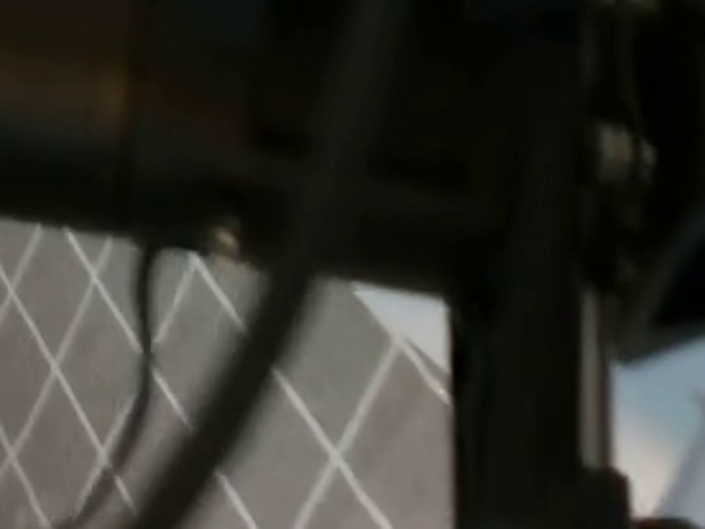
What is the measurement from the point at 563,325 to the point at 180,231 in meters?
0.056

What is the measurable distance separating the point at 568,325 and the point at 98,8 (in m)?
0.077

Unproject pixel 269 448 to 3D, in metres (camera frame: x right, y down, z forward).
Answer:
(-0.024, 0.054, 0.450)

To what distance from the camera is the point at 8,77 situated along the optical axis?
20.7 cm

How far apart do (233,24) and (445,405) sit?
20.6cm

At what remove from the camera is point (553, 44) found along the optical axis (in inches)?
8.58

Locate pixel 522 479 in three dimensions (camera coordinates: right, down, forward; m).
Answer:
(0.023, 0.029, 0.205)

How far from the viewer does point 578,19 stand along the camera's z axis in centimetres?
21.9

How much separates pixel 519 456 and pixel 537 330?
0.017 metres

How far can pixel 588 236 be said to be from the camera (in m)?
0.223

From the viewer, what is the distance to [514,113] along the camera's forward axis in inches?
8.53

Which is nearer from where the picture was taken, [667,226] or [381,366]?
[667,226]

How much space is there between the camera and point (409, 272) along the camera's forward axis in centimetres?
22.5

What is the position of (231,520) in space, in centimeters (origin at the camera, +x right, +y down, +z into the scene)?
(-3.6, 7.6, 45.9)

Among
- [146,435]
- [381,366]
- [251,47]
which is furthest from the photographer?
[146,435]

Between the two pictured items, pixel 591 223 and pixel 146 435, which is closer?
pixel 591 223

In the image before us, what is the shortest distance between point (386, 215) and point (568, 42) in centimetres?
3.6

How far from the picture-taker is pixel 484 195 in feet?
0.708

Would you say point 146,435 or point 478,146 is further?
point 146,435

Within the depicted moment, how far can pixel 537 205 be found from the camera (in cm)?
21.3

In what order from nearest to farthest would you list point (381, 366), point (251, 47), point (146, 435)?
point (251, 47)
point (381, 366)
point (146, 435)

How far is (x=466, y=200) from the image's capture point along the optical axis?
216 mm
